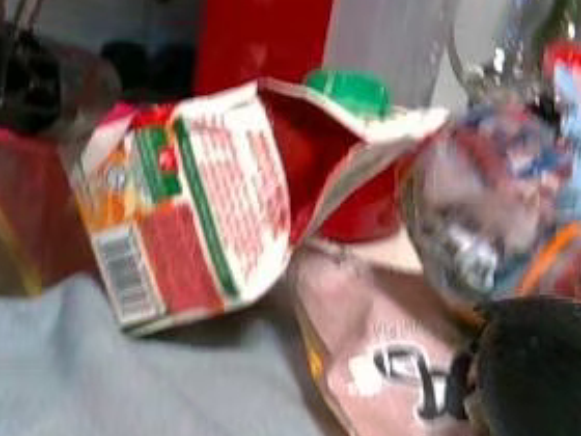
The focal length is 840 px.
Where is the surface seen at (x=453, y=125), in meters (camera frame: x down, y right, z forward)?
(-0.024, 0.041, 0.230)

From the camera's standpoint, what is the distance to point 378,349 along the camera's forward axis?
0.797 feet

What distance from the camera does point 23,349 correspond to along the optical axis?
0.791ft

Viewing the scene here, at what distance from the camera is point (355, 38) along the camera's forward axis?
456 mm

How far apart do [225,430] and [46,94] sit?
0.11m

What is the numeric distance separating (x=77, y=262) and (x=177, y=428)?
98mm

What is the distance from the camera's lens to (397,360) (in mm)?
239

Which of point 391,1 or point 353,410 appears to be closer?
point 353,410

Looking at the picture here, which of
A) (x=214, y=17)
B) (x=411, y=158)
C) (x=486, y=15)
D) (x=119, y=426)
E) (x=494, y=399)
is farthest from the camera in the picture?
(x=486, y=15)

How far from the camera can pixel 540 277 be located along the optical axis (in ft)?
0.69

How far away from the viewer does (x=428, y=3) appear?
18.55 inches

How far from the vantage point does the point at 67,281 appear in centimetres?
28.6

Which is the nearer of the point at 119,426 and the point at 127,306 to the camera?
the point at 119,426

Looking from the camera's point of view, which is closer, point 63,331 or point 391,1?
point 63,331

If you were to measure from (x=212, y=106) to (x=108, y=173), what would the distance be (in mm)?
39

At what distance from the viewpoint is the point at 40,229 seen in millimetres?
284

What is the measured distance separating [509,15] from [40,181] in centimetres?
40.0

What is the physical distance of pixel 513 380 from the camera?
0.326 feet

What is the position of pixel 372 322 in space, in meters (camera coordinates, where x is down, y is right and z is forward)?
(0.030, 0.023, 0.251)

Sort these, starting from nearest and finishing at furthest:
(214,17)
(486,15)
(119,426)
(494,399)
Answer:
(494,399), (119,426), (214,17), (486,15)

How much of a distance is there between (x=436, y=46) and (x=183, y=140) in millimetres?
281

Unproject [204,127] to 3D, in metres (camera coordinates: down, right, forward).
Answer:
(-0.027, -0.026, 0.250)

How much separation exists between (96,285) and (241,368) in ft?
0.19
